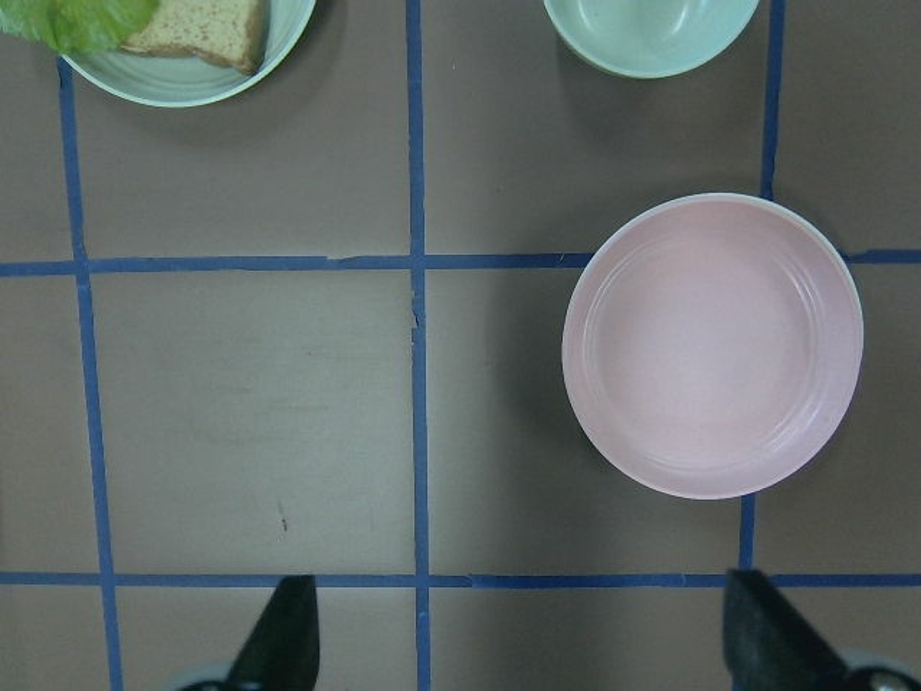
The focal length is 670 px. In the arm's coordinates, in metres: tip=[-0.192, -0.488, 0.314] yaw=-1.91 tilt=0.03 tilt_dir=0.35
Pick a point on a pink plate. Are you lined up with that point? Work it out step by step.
Pink plate: at (714, 327)
Where the gripper would land: (492, 385)
Offset right in the image ≈ 0.157 m
Offset up in the image ≈ 0.038 m
Image right, in the arm's axes = (cos(yaw), sin(yaw)) = (cos(-1.91), sin(-1.91)) = (-0.333, -0.943)
Image up, in the arm's axes = (-sin(yaw), cos(yaw)) = (0.943, -0.333)
Move = offset right * image right + offset up * image up = 0.157 * (-0.333, -0.943) + 0.038 * (0.943, -0.333) = (-0.016, -0.161) m
Target = tip + move = (-0.192, -0.488) + (-0.016, -0.161) = (-0.208, -0.649) m
Distance to move = sqrt((-0.016)^2 + (-0.161)^2) = 0.162 m
Lined up (within 0.02 m)? 0.162 >= 0.02, so no
